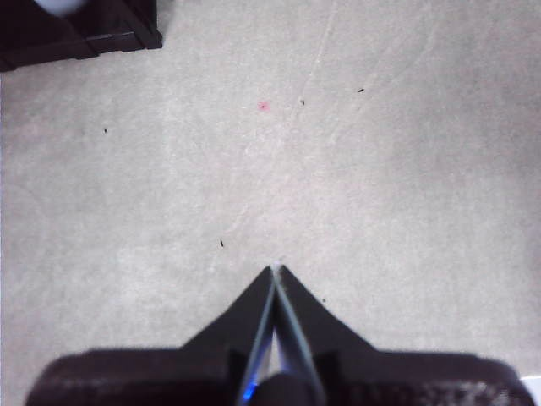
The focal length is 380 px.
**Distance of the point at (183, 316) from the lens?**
It's roughly 34.6 cm from the lens.

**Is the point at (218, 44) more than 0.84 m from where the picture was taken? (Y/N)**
N

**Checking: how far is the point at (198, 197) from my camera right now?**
About 35.9 cm.

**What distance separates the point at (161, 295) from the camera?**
The depth is 35.2 cm.

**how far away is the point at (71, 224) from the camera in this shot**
About 37.4 cm from the camera.

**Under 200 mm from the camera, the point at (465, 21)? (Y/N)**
N

